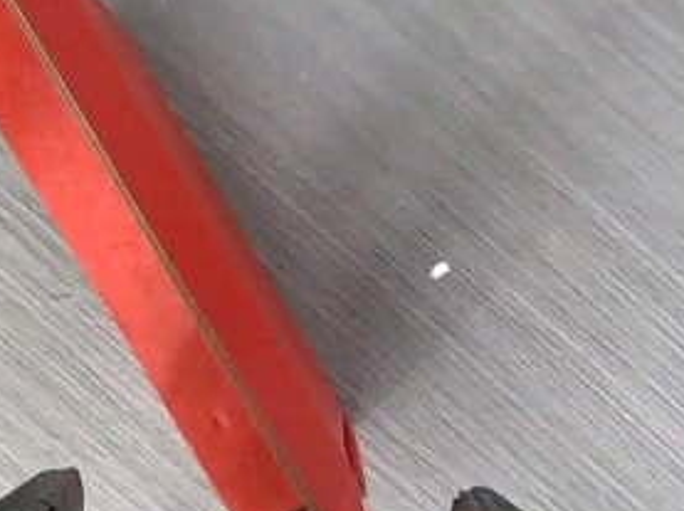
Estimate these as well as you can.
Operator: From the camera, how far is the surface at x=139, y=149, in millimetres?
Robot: The camera is 177 mm from the surface at x=139, y=149.
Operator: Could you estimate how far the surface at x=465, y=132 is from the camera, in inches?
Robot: Roughly 10.1 in from the viewpoint.
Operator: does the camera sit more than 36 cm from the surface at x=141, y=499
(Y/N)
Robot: N
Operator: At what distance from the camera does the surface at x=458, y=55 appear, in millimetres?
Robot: Roughly 255 mm from the viewpoint.
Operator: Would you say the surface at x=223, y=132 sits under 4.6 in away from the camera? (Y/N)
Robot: N
